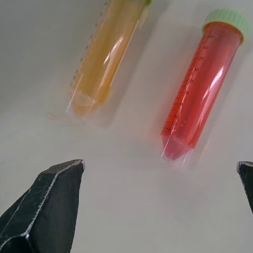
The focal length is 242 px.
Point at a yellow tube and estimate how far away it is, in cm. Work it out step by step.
Position in the image: (106, 52)
Endpoints: (89, 43), (122, 58)
Apparent size = √((122 - 89)² + (58 - 43)²) = 36 px
Physical size ≈ 2.8 cm
Distance from the camera = focal length × physical size / apparent size = 242 × 2.8 / 36 = 18.8 cm
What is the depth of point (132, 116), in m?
0.21
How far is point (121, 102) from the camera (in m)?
0.21
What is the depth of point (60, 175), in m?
0.08
